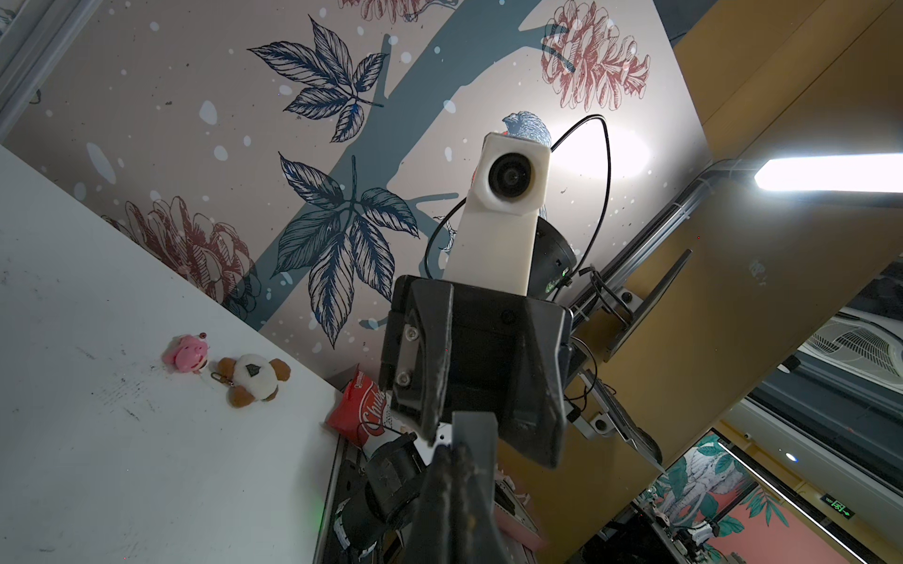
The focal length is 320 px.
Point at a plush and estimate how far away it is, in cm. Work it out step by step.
Pixel: (254, 381)
Opposite edges: (248, 354), (256, 400)
Apparent size = √((256 - 248)² + (400 - 354)²) = 47 px
True size ≈ 6.7 cm
Distance = focal length · true size / apparent size = 320 · 6.7 / 47 = 45.6 cm
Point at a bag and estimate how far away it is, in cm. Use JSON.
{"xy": [361, 415], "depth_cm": 59.0}
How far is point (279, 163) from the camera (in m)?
0.58
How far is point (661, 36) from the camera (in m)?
0.60
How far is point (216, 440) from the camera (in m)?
0.40
